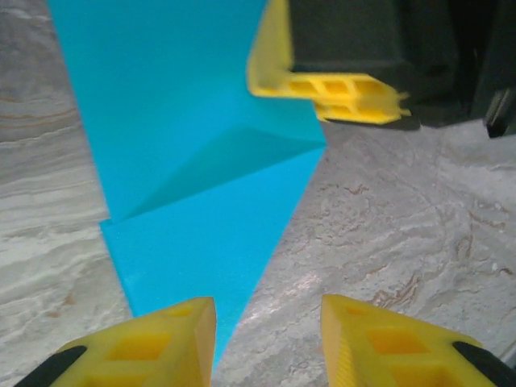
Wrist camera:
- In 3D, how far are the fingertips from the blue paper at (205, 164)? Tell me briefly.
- That's about 6.6 cm.
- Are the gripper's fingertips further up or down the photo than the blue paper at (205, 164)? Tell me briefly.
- The gripper's fingertips are further down in the photo.
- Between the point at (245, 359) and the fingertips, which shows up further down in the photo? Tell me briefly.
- The point at (245, 359) is further down in the photo.
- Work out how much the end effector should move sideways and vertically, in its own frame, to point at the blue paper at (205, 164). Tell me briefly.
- It's 2.6 cm to the left and 2.6 cm up.
